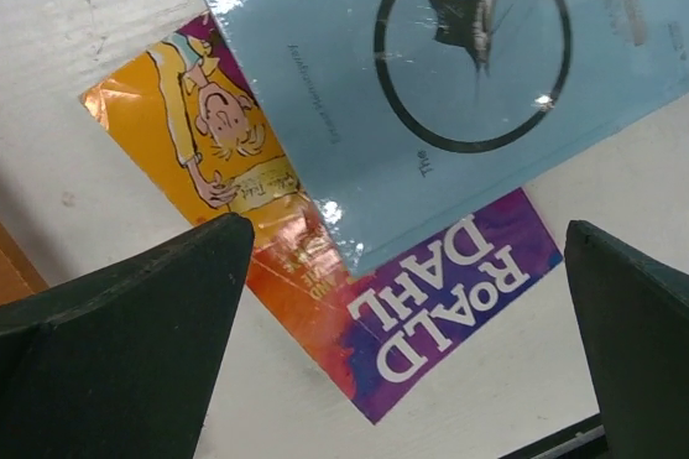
Compared with the Roald Dahl book at 377,326, does the light-blue book at 460,6 have more room between it and the photo's top edge?
Answer:
no
Looking from the bottom of the picture upward, is the Roald Dahl book at 377,326 seen later than the light-blue book at 460,6?
Answer:
no
With pixel columns counted from the left edge, is the centre column minus the light-blue book at 460,6's column negative or positive?
Answer:
negative
